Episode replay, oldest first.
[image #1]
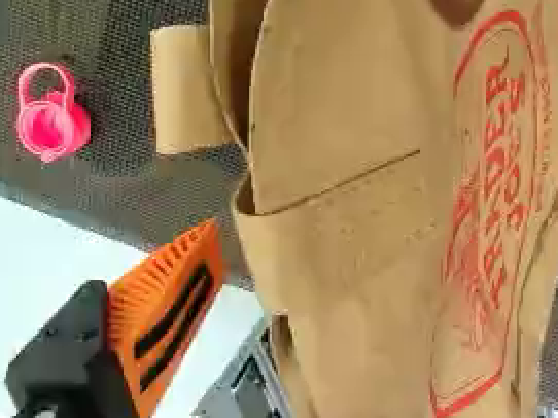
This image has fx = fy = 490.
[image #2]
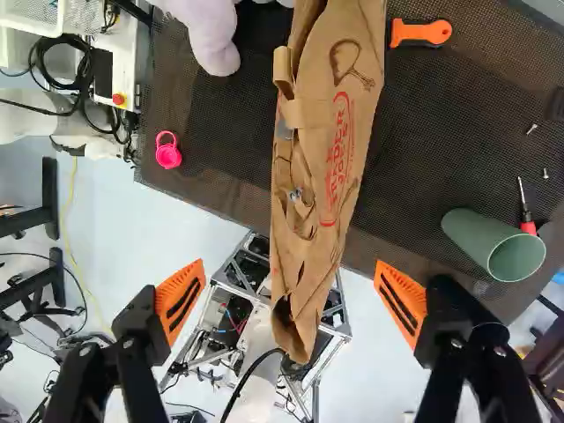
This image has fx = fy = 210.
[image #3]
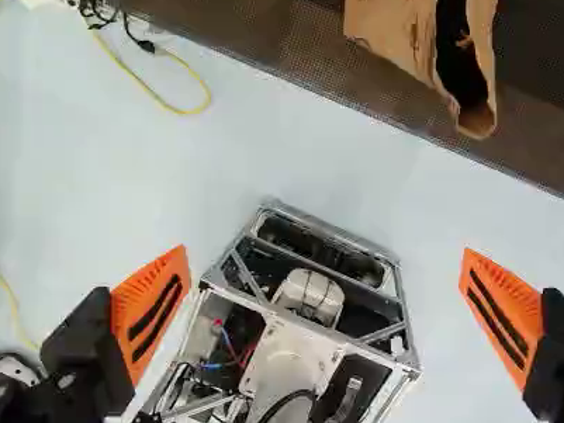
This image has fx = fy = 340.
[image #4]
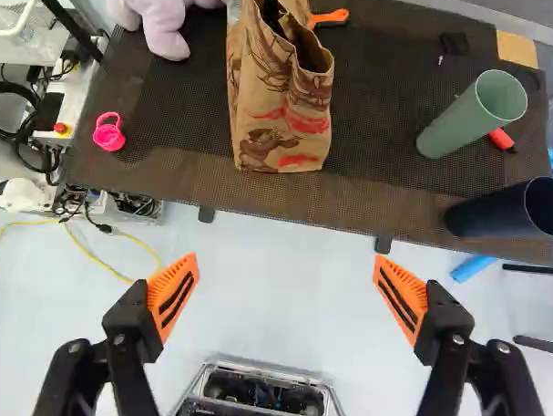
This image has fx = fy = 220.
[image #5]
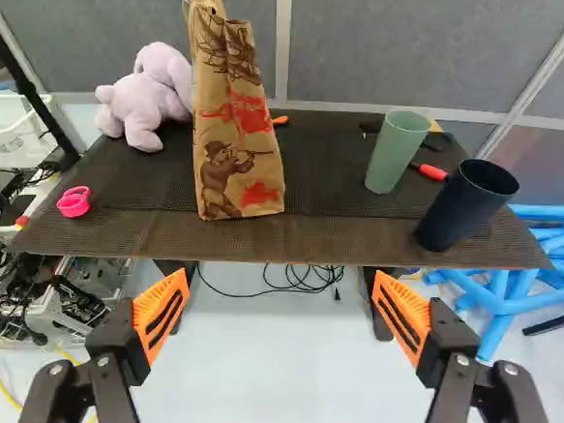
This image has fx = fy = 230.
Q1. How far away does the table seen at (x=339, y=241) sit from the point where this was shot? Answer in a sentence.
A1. Seen from the camera, the table seen at (x=339, y=241) lies at a depth of 47.5cm.

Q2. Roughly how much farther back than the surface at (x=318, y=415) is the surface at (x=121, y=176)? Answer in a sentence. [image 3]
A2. The surface at (x=121, y=176) is farther from the camera than the surface at (x=318, y=415) by 51.2cm.

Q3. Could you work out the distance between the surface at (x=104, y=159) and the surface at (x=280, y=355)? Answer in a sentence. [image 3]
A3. The distance from the surface at (x=104, y=159) to the surface at (x=280, y=355) is 105.1cm.

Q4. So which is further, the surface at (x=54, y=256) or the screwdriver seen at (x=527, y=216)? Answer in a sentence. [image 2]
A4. Of the pair the surface at (x=54, y=256) and the screwdriver seen at (x=527, y=216), the one farther out is the surface at (x=54, y=256).

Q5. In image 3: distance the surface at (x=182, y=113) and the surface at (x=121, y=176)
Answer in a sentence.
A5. A string stretched from the surface at (x=182, y=113) to the surface at (x=121, y=176) would measure 37.7cm.

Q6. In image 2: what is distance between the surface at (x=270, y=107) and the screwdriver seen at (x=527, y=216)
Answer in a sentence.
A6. Measured point to point, the surface at (x=270, y=107) and the screwdriver seen at (x=527, y=216) are 62.0cm apart.

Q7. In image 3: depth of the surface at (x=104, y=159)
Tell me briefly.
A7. The depth of the surface at (x=104, y=159) is 139.7cm.

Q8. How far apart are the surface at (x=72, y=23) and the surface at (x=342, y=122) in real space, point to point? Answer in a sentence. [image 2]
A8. The distance separating the surface at (x=72, y=23) and the surface at (x=342, y=122) is roughly 56.7cm.

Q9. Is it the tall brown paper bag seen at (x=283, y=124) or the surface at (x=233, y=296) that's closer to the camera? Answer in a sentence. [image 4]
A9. Between the surface at (x=233, y=296) and the tall brown paper bag seen at (x=283, y=124), the nearer to the camera turns out to be the tall brown paper bag seen at (x=283, y=124).

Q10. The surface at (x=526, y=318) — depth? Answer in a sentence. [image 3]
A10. The distance from the camera to the surface at (x=526, y=318) is 11.8cm.

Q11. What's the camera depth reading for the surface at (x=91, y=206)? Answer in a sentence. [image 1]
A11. Judging by eye, the surface at (x=91, y=206) is 54.9cm from the camera.

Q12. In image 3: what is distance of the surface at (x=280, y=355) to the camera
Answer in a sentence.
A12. The image puts the surface at (x=280, y=355) at a depth of 80.2cm.

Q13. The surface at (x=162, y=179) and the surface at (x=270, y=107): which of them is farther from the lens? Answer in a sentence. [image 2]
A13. Comparing the surface at (x=162, y=179) with the surface at (x=270, y=107), the object at greater depth is the surface at (x=162, y=179).

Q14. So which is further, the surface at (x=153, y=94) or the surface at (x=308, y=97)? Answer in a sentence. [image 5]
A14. Measured from the camera, the farther of the surface at (x=153, y=94) and the surface at (x=308, y=97) is the surface at (x=308, y=97).

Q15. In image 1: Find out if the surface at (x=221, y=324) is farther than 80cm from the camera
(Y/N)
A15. Y

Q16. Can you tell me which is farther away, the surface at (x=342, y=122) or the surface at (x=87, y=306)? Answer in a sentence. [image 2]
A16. Out of the surface at (x=342, y=122) and the surface at (x=87, y=306), the one further from the camera is the surface at (x=87, y=306).

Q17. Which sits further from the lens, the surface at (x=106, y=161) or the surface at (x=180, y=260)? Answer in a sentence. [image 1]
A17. Given the surface at (x=180, y=260) and the surface at (x=106, y=161), the farther one from the lens is the surface at (x=106, y=161).

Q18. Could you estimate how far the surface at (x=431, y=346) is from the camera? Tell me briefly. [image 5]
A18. Measured from the camera, the surface at (x=431, y=346) is 10.8cm away.

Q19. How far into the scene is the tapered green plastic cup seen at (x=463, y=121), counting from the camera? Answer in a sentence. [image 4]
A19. The distance from the camera to the tapered green plastic cup seen at (x=463, y=121) is 35.5cm.

